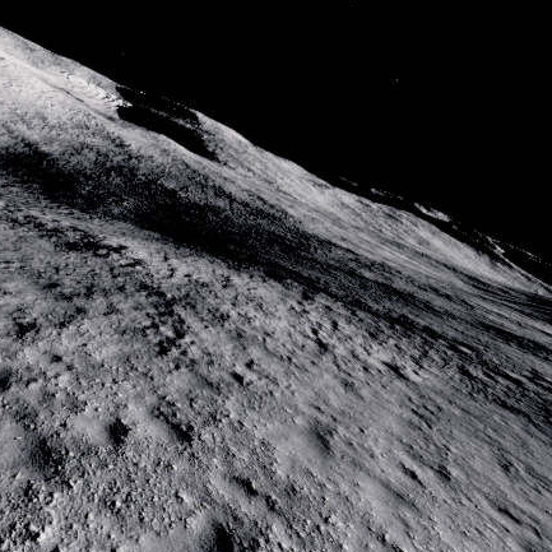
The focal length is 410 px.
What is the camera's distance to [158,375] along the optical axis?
819 cm

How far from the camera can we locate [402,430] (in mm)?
10568

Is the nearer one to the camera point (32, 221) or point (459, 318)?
point (32, 221)

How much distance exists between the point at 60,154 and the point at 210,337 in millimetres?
75396

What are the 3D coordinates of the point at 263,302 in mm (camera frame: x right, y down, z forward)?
(-713, 1369, 20560)

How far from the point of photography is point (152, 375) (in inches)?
318

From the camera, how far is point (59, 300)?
33.7ft

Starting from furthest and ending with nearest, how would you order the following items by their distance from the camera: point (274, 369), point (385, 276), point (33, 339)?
1. point (385, 276)
2. point (274, 369)
3. point (33, 339)

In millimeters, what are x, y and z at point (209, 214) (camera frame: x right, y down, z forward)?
(-11134, -10018, 66544)

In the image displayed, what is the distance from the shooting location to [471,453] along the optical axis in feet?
35.6

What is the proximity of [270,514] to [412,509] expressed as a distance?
298 cm

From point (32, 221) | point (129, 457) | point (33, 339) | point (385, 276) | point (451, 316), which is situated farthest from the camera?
point (385, 276)

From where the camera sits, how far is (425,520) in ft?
22.7

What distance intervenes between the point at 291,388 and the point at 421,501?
12.5ft

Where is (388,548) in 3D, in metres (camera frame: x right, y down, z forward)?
(1.53, 3.80, 5.82)

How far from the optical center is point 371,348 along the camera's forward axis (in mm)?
18776

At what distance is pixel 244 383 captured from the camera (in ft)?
31.3

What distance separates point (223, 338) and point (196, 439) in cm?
590

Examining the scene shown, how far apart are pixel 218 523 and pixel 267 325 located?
11157mm

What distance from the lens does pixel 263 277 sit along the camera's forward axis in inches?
1222

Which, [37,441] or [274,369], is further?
[274,369]

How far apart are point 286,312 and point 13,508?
53.3ft

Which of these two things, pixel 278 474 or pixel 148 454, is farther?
pixel 278 474
